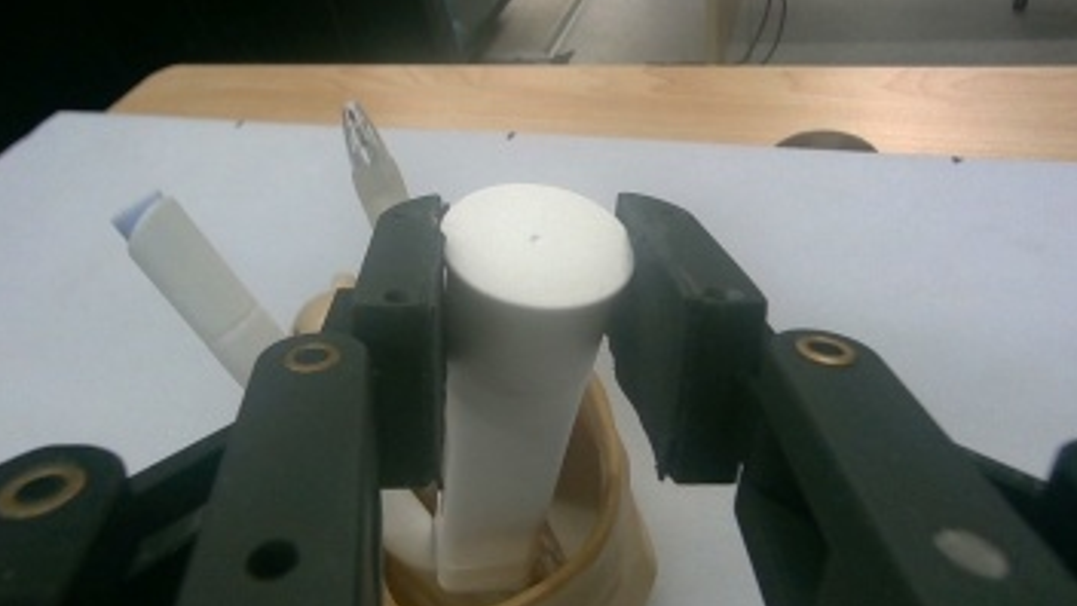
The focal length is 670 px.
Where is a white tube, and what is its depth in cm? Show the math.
Location: (178, 261)
Opposite edges: (175, 305), (225, 264)
Span in the image = √((225 − 175)² + (305 − 264)²) = 65 px
Real span ≈ 1.1 cm
Distance from the camera = focal length × real span / span in the image = 670 × 1.1 / 65 = 11.3 cm
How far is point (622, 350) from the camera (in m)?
0.099
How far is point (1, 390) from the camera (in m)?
0.313
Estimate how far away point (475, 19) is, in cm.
178.8
